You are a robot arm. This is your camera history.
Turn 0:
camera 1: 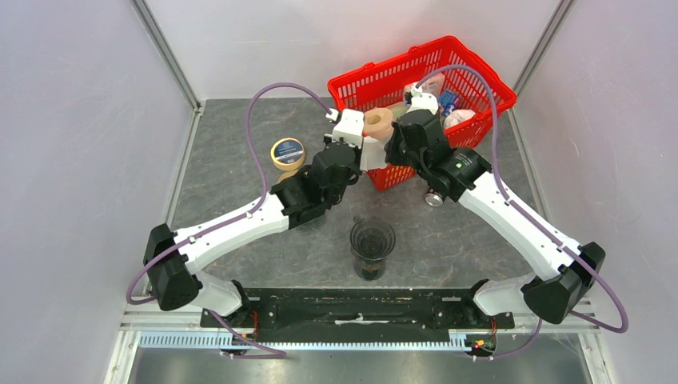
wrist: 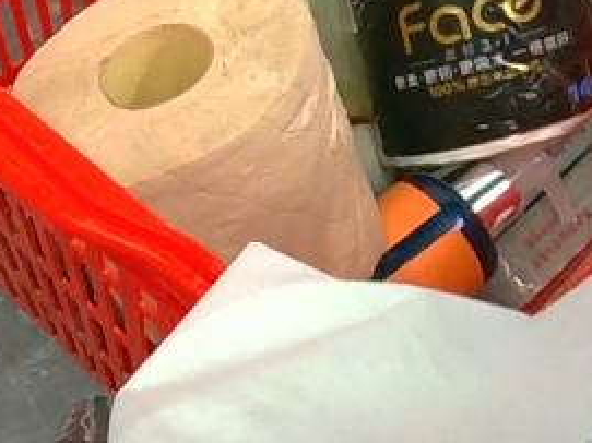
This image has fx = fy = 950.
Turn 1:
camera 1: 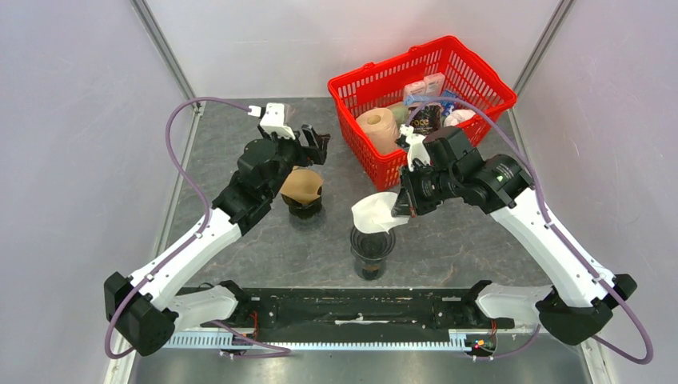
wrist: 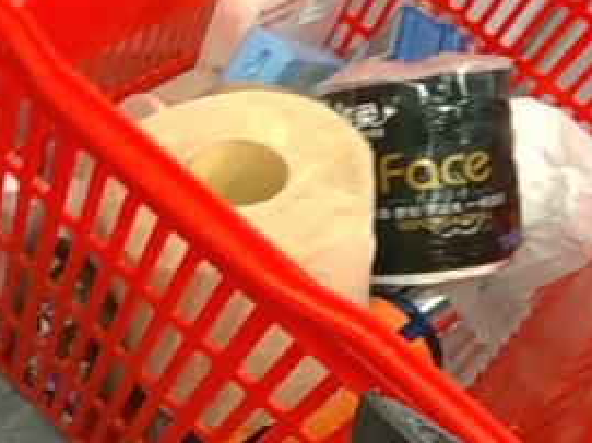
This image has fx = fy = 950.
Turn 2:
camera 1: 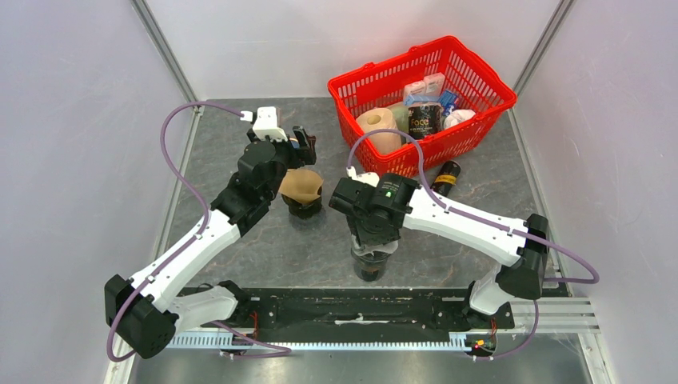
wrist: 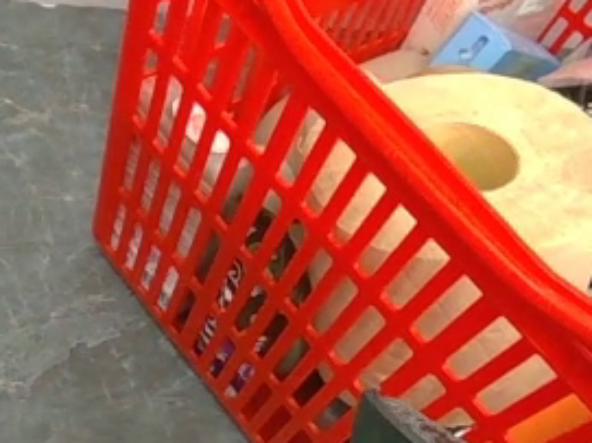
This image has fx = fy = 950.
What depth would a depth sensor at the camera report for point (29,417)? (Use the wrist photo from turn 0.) 44.0cm
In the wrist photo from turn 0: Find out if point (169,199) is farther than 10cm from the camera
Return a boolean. true
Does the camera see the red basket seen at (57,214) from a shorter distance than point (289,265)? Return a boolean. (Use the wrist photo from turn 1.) false
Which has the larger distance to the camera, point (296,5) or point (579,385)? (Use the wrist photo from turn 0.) point (296,5)
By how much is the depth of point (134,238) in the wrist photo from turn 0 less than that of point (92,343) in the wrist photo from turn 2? 25.5cm
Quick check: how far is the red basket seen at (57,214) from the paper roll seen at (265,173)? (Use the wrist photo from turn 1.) 8.9cm
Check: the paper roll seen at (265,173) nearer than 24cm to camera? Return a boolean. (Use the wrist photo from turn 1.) false
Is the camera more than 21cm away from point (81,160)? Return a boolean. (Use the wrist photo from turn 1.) true
